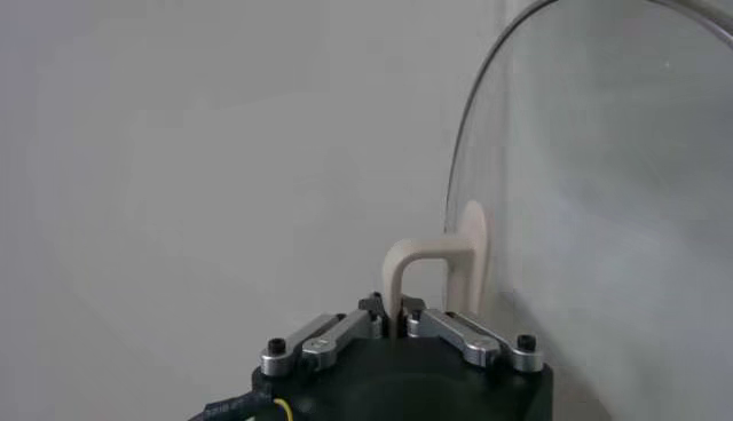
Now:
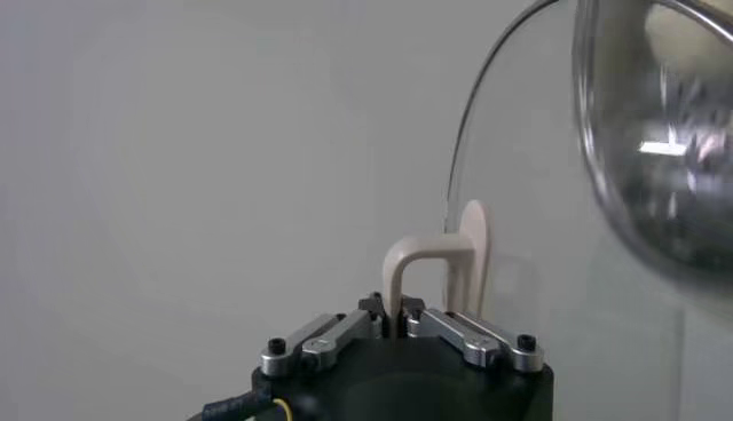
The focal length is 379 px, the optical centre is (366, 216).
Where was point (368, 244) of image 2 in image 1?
[156, 101]
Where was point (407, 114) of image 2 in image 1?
out of view
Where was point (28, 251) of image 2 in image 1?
out of view
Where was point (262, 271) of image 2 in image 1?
[30, 144]
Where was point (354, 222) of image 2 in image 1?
[136, 74]
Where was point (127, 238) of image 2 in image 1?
out of view
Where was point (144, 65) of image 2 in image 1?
out of view
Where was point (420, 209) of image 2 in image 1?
[213, 56]
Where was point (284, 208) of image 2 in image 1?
[44, 58]
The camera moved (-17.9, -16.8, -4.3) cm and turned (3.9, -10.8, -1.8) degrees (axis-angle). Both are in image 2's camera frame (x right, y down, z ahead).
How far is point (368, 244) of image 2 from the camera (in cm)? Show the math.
Same point in image 1: (156, 101)
Lens distortion: small
With the camera's turn undone = (156, 101) rotated by (-3.9, 10.8, 1.8) degrees = (247, 132)
Parallax in x = 247 - 368 = -121 px
Pixels from centre = 247 - 366 = -119 px
Depth = (focal length * move right - pixels from centre * move ahead) / parallax = (379 * (-17.9) - (-119) * (-4.3)) / (-121) = (-6784.1 - 511.7) / (-121) = -7295.8 / (-121) = 60.3 cm
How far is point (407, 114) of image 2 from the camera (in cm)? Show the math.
Same point in image 1: out of view, so can't triangulate
Estimated depth: about 54.4 cm
